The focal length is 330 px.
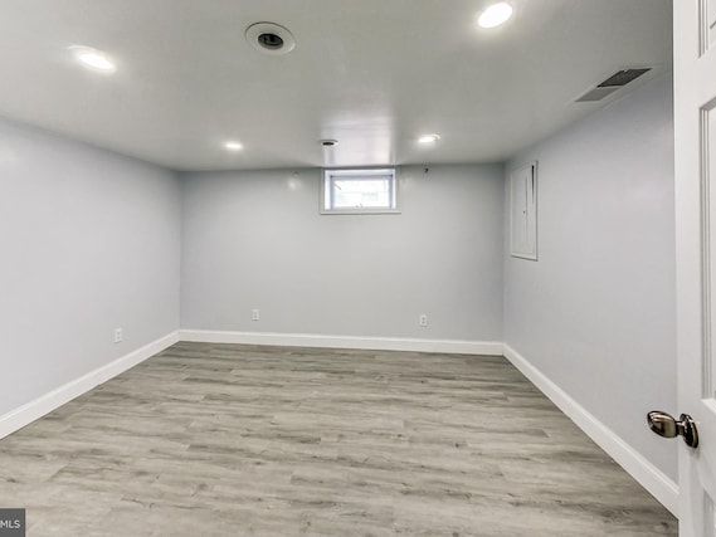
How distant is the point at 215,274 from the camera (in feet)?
13.7

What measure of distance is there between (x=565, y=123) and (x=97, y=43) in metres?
2.92

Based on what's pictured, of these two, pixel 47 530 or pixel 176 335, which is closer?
pixel 47 530

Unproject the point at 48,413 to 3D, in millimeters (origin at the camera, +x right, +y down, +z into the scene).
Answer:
(-2378, 1110, 2380)

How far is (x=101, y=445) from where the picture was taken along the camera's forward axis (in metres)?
2.01

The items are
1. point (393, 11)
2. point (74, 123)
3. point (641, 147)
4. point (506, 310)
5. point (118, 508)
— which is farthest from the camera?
point (506, 310)

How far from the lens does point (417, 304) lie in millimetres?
4012

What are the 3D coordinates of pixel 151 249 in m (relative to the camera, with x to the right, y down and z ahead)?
(-2.38, -0.21, 3.63)

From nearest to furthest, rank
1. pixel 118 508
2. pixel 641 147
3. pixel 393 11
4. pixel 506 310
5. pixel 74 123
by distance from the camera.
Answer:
pixel 393 11 → pixel 118 508 → pixel 641 147 → pixel 74 123 → pixel 506 310

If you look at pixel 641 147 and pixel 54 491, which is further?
pixel 641 147

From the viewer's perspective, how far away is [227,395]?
2.78 metres

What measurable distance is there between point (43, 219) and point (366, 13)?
2.76 metres

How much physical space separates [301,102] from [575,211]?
2.11 meters

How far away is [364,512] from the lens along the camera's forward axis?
160 centimetres

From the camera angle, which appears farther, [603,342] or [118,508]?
[603,342]

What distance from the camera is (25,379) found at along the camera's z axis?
2258mm

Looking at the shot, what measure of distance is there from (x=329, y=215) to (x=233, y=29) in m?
2.78

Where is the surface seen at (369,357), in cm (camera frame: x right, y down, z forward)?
(12, 103, 380)

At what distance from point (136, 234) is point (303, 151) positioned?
6.58 feet

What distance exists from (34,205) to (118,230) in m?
0.83

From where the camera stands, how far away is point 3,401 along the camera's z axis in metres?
2.09

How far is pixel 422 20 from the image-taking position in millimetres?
1289

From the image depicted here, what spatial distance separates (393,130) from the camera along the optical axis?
2.57m
